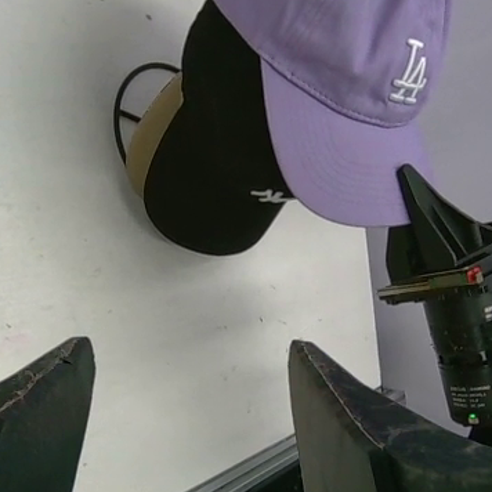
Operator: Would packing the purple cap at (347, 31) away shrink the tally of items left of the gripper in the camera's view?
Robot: no
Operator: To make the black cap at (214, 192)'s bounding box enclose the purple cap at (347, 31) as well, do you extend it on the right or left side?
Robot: right
